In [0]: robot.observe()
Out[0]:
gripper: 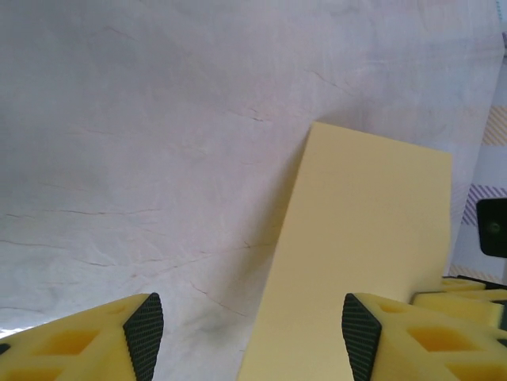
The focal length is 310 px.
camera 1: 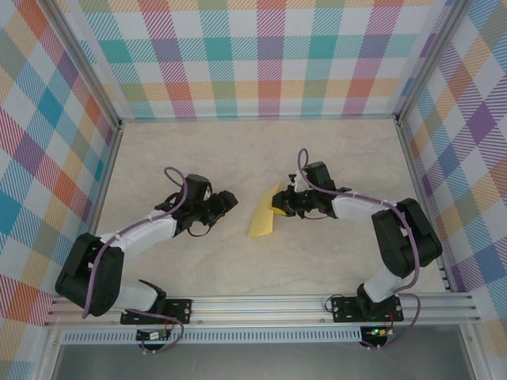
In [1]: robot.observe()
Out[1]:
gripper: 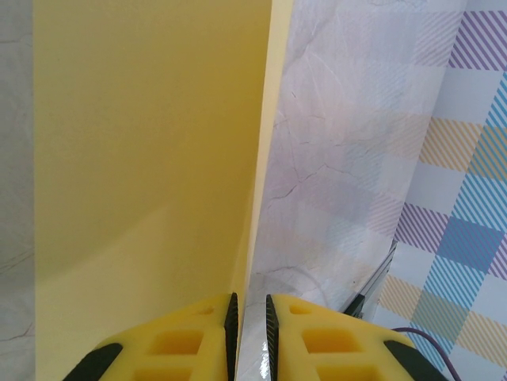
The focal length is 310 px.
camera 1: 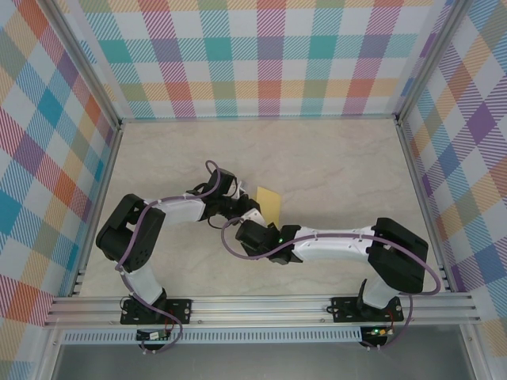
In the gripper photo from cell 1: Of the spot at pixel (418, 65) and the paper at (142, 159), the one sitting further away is the spot at pixel (418, 65).
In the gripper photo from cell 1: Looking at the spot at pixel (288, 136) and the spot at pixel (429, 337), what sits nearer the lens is the spot at pixel (288, 136).
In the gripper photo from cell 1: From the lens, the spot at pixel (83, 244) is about 9.9 cm away.
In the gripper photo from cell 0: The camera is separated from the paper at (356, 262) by 18.0 cm.
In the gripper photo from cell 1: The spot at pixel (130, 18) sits 8.9 cm from the camera.
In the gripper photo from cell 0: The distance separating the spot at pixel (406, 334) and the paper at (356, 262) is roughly 11.9 cm.
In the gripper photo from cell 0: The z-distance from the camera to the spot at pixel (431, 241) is 18.6 cm.
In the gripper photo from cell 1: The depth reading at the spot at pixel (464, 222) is 57.6 cm.
